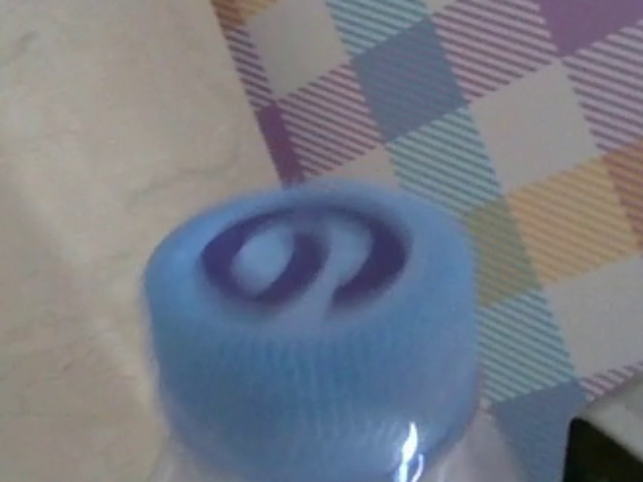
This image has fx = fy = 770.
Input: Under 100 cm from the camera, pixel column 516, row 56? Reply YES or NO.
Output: YES.
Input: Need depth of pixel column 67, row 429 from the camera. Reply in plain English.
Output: Along the camera's viewing axis, pixel column 67, row 429 is 41.0 cm out.
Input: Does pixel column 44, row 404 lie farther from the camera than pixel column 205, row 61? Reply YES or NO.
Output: NO.
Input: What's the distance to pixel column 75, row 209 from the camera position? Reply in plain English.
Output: As far as I can tell, pixel column 75, row 209 is 47.6 cm from the camera.
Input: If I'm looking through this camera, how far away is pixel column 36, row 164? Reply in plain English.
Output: In camera coordinates, pixel column 36, row 164 has a depth of 46.1 cm.
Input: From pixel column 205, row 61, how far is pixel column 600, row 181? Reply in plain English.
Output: Measured point to point, pixel column 205, row 61 and pixel column 600, row 181 are 35.2 cm apart.
